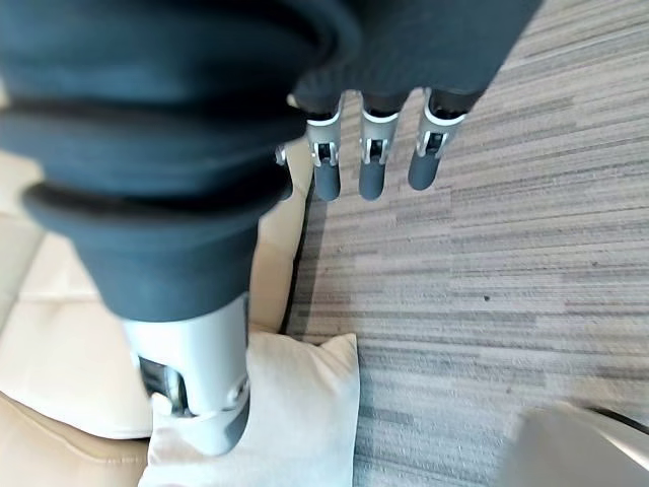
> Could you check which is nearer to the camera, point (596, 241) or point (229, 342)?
Point (229, 342).
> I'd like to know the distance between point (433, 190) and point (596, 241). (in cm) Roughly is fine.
32 cm.
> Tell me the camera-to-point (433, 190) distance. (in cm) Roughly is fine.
78 cm.
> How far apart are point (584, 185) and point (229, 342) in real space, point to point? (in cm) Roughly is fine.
80 cm.
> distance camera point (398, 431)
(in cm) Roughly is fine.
63 cm.
